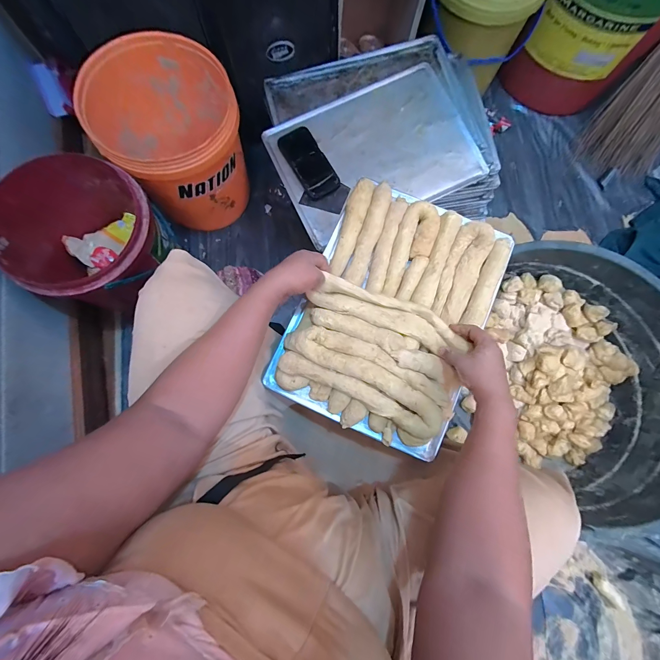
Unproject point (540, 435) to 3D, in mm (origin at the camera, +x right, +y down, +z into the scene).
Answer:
(526, 263, 751)

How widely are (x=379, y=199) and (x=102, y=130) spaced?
637mm

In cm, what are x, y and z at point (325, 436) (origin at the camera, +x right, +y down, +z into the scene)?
(-1.1, 25.3, 71.6)

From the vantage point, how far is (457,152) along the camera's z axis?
27.91 inches

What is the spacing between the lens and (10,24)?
0.662 m

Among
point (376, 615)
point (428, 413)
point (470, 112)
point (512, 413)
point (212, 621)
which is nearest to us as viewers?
point (212, 621)

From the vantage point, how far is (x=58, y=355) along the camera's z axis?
0.684m

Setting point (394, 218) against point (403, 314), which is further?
point (394, 218)

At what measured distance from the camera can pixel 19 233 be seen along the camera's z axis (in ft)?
2.054

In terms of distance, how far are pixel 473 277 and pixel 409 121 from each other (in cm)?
44.1

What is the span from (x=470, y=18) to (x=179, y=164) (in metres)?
0.783

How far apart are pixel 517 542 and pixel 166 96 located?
107.9 centimetres

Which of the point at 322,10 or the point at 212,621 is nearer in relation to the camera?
the point at 212,621

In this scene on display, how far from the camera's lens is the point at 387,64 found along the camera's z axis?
0.738 metres

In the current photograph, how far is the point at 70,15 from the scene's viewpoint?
0.570 m

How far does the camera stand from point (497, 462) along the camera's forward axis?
0.357m

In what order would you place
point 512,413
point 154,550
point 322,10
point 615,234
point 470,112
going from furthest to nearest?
1. point 615,234
2. point 470,112
3. point 322,10
4. point 512,413
5. point 154,550

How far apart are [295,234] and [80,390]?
684 mm

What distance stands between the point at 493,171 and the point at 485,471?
730mm

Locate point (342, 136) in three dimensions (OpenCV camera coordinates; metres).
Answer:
(0.030, -0.453, 0.705)

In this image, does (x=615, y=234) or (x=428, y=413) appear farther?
(x=615, y=234)

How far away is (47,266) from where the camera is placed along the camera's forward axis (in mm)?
704

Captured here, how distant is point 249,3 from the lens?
24.58 inches
